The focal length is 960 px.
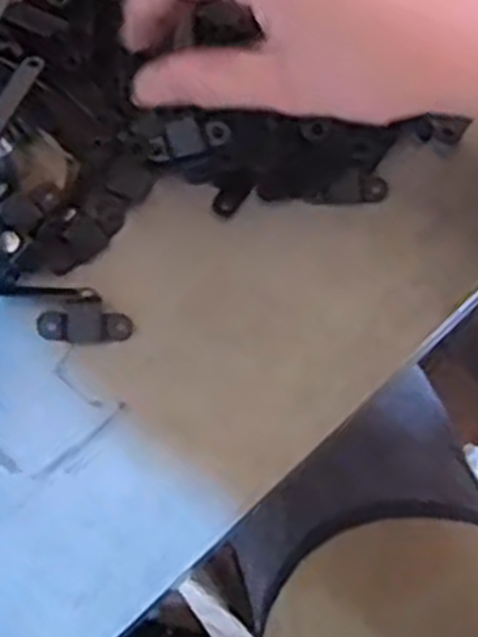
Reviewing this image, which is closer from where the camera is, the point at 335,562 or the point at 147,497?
the point at 147,497

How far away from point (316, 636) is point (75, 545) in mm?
216

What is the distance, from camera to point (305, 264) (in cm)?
37.4

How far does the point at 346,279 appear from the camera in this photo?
1.226ft

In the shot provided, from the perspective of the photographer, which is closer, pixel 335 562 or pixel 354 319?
pixel 354 319

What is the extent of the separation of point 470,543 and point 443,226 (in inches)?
8.79

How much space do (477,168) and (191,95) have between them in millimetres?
122

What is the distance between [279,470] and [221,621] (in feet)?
0.842

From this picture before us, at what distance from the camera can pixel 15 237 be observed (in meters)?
0.351

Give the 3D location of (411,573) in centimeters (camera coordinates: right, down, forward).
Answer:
(9.2, 13.5, 51.5)

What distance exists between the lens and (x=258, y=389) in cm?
35.9

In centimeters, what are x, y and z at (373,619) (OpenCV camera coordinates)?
(7.0, 15.7, 50.6)

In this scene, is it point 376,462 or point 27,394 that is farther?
point 376,462

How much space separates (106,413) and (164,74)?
12.4cm

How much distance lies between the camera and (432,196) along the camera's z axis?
1.254 ft

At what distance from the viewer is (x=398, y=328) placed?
368mm

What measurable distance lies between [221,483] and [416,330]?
9.4cm

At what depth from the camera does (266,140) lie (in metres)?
0.378

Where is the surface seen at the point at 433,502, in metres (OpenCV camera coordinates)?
(0.109, 0.103, 0.540)

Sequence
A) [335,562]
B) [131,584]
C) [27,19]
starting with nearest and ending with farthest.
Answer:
[131,584] → [27,19] → [335,562]

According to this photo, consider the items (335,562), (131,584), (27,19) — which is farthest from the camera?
(335,562)

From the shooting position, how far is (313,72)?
0.315 m

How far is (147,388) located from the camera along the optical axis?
36.1 centimetres
